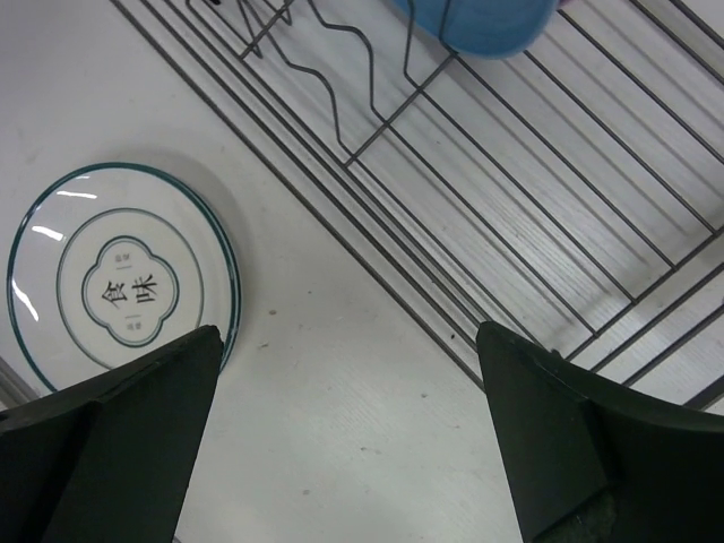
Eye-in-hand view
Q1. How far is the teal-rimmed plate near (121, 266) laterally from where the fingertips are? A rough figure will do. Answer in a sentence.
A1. The horizontal offset in the image from the tool tip to the teal-rimmed plate near (121, 266) is 19 cm to the left.

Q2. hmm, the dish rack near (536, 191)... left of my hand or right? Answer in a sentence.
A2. In the photo, the dish rack near (536, 191) is found to the right of the gripper.

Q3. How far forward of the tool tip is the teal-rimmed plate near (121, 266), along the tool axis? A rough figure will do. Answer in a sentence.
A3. The forward distance from the fingertips along the gripper's pointing direction to the teal-rimmed plate near (121, 266) is 15 cm.

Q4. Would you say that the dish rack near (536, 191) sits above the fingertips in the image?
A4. Yes.

